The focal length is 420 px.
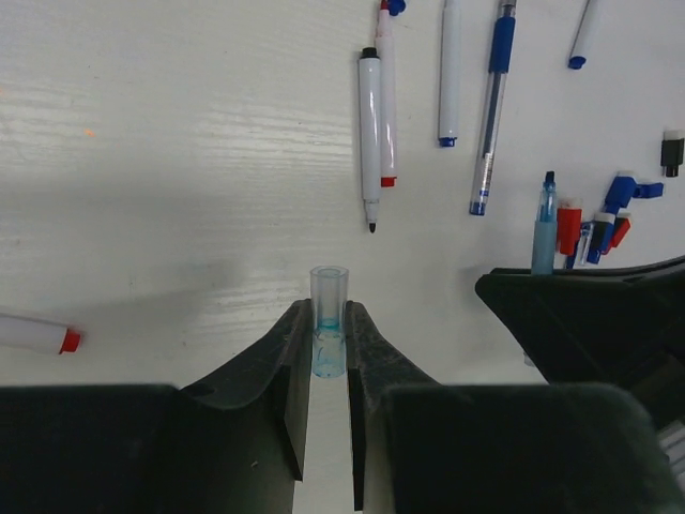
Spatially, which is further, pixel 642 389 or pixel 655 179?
pixel 655 179

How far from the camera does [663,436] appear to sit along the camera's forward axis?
16.9cm

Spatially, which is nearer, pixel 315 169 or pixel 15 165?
pixel 15 165

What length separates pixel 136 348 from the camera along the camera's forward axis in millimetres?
172

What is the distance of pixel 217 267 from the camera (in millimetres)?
184

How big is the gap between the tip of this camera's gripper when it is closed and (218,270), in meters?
0.062

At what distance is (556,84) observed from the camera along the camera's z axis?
27.6cm

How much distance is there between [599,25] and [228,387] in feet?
1.134

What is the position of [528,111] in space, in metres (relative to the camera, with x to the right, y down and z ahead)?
(0.117, -0.097, 0.267)

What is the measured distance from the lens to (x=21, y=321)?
0.148 metres

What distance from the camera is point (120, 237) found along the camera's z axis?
0.162 metres

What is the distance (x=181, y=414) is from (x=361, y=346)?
61mm

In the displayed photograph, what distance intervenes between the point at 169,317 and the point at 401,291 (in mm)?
124

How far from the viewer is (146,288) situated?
170 mm

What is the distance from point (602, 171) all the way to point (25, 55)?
35.7cm

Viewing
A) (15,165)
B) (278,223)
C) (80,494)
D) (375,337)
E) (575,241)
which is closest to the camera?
(80,494)

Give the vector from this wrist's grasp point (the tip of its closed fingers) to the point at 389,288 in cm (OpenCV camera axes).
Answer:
(3.0, -0.2, 8.5)

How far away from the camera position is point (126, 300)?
0.548 ft

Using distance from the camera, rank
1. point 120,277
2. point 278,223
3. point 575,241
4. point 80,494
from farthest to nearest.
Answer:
point 575,241 > point 278,223 > point 120,277 > point 80,494

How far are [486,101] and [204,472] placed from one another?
252mm

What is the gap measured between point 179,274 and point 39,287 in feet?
0.160

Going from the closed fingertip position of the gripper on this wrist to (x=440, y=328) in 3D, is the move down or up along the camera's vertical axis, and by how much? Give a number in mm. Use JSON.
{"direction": "down", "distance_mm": 24}

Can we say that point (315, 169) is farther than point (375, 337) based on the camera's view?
Yes

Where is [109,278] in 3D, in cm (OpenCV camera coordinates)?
(-9.2, 0.6, 16.3)

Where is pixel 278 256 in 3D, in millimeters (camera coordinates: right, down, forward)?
(-31, -3, 197)

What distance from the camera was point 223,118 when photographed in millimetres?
174

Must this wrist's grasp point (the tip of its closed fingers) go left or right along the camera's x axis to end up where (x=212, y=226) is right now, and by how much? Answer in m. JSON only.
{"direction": "left", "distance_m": 0.051}
